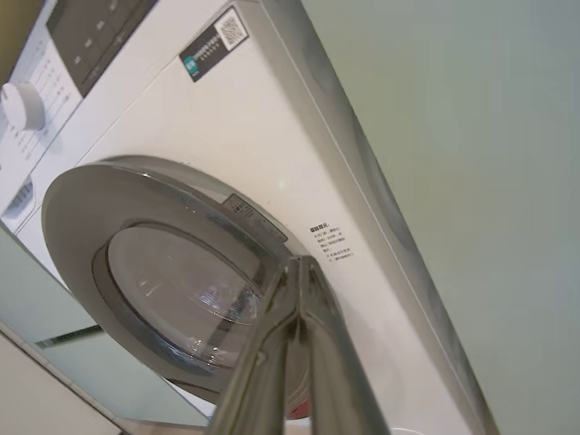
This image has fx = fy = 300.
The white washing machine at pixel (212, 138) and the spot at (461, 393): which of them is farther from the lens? It's the spot at (461, 393).
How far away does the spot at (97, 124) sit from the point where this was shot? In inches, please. Looks like 13 inches.
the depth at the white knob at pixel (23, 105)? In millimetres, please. It's roughly 329 millimetres from the lens.
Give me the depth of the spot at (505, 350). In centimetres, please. Estimated at 32 centimetres.
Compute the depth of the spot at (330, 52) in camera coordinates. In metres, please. 0.22 metres or so.
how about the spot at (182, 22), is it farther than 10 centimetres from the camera yep
